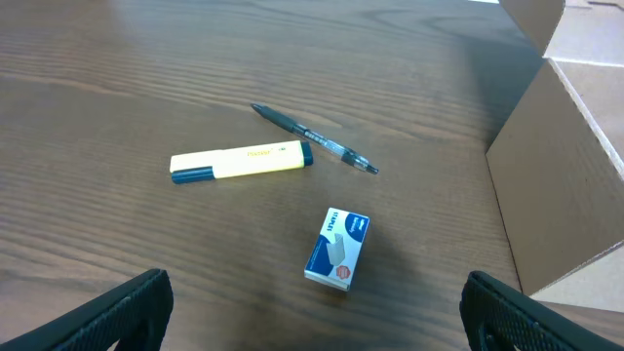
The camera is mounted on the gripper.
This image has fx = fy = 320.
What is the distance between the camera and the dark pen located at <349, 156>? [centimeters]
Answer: The camera sees the dark pen located at <349, 156> at a depth of 27.9 cm.
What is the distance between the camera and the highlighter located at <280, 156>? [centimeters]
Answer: The camera sees the highlighter located at <280, 156> at a depth of 26.7 cm.
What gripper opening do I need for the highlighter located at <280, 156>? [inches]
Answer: Width-wise, the highlighter located at <280, 156> comes in at 0.9 in.
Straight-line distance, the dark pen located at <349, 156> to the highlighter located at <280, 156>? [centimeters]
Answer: The distance of the dark pen located at <349, 156> from the highlighter located at <280, 156> is about 6.1 cm.
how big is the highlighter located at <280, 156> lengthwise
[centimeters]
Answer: Based on the photo, the length of the highlighter located at <280, 156> is estimated at 11.6 cm.
